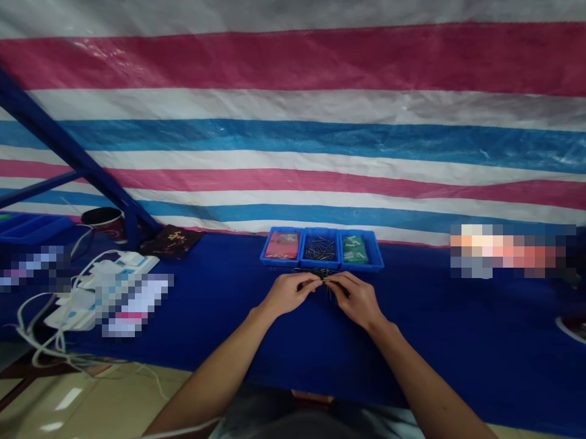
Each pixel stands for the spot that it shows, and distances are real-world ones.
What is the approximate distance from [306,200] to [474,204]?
1.295ft

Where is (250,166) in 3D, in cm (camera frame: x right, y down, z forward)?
(-10.0, -16.5, 44.6)

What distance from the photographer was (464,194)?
43.1 cm

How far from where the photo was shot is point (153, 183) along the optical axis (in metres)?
0.483

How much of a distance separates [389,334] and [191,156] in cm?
60.4

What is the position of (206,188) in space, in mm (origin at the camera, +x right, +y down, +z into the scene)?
(-221, -104, 487)

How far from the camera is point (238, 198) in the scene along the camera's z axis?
20.06 inches

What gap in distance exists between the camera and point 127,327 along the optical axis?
1.242ft

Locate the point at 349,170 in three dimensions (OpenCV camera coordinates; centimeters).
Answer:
(12.3, -14.2, 41.5)

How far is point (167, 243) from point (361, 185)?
62.6 cm

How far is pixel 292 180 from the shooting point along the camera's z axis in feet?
1.541

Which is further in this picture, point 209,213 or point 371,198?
point 209,213

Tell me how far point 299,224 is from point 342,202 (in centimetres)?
14.5

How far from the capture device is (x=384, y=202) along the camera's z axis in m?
0.490

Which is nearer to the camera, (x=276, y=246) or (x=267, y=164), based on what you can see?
(x=267, y=164)

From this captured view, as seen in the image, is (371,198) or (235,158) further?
(371,198)

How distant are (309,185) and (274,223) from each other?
183mm

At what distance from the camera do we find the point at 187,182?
1.554 ft

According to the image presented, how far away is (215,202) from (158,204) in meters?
0.187

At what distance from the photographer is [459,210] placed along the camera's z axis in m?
0.461

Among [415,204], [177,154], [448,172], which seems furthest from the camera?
[415,204]

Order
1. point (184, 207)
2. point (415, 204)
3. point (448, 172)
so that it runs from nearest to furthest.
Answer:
point (448, 172) < point (415, 204) < point (184, 207)

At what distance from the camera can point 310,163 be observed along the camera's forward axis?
425 mm
